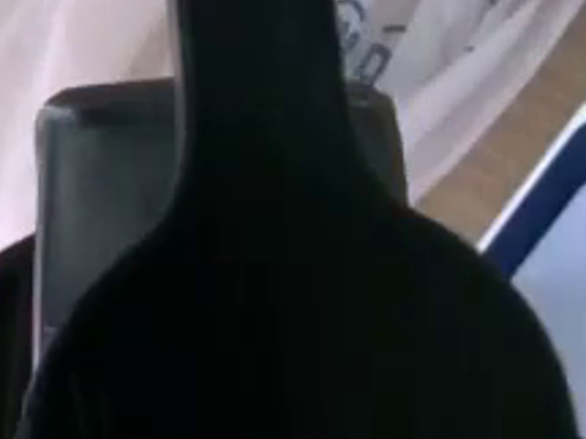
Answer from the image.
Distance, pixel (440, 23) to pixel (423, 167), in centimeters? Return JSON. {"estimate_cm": 7.1}
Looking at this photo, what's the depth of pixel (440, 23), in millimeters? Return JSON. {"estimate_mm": 367}
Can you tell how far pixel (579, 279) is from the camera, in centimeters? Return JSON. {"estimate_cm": 27.1}
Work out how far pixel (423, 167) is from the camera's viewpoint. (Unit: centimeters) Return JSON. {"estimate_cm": 32.5}
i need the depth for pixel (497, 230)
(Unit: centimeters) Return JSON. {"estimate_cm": 28.5}
